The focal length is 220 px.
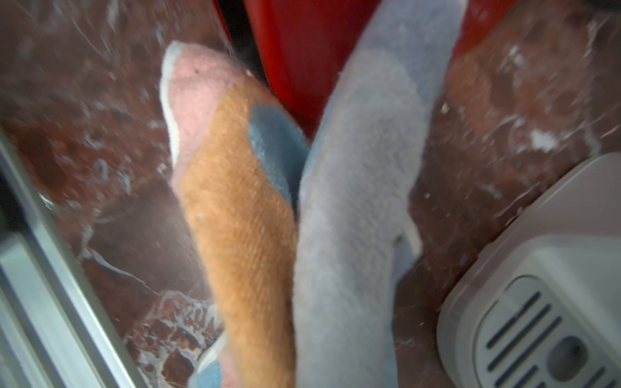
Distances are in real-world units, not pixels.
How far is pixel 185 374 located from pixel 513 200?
26.7cm

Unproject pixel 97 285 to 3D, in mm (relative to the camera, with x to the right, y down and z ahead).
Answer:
(-150, 61, 159)

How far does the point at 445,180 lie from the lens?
16.5cm

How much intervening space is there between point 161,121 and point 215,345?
16.0 cm

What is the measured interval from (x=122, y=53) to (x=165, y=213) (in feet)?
0.410

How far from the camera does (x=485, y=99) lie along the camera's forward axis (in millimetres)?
171

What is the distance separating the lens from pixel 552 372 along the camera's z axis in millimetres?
132

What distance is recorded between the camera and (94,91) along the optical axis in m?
0.171

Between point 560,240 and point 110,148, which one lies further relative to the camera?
point 110,148

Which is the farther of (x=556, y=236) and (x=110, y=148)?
(x=110, y=148)

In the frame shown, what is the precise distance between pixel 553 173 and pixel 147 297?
0.315 metres

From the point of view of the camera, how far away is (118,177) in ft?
0.541

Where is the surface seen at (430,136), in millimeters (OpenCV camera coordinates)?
(98, -43, 169)

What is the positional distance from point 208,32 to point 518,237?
0.879 feet

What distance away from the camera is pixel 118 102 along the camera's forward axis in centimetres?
17.0

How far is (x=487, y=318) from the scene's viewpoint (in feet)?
0.442

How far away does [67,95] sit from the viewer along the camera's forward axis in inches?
6.70

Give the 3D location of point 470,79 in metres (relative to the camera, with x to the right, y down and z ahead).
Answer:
(0.132, -0.086, 0.172)

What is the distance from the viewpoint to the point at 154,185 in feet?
0.539

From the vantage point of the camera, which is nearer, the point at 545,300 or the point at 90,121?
the point at 545,300

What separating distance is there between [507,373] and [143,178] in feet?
0.889
